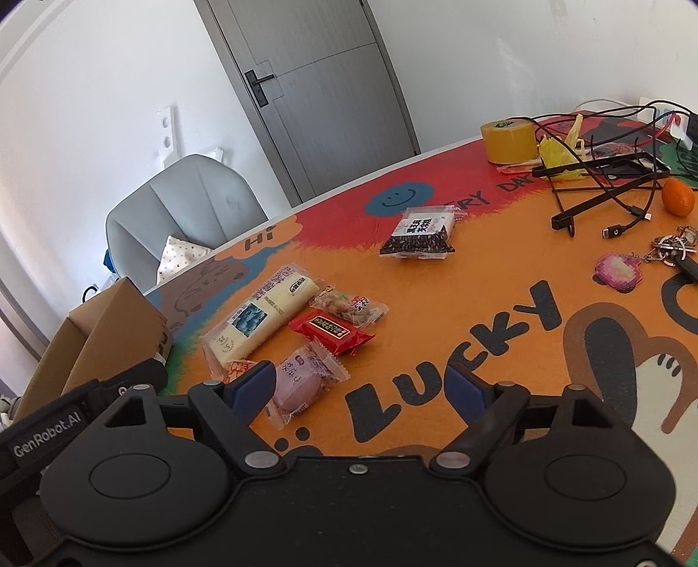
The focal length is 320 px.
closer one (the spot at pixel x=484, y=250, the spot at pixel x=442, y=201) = The spot at pixel x=484, y=250.
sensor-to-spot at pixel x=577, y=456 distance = 1.9 in.
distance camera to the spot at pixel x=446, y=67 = 42.3 in.
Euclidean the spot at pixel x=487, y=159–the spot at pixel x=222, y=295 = 16.3 in.
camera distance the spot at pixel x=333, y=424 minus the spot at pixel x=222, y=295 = -7.4 in.
